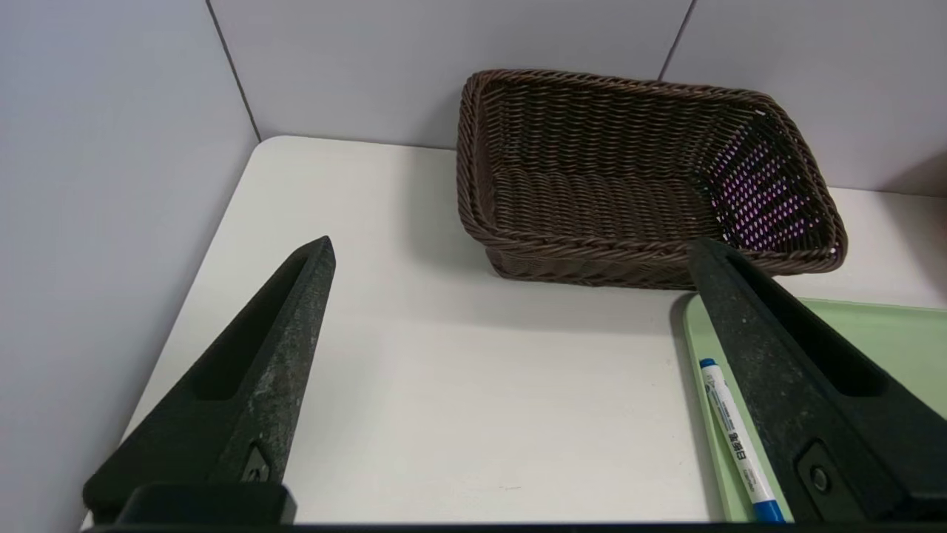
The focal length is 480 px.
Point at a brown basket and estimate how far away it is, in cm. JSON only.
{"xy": [616, 167], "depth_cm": 49.9}
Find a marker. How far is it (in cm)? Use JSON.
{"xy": [767, 511], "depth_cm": 32.1}
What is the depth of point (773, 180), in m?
0.425
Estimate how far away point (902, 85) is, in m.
0.432
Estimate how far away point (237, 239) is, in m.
0.440
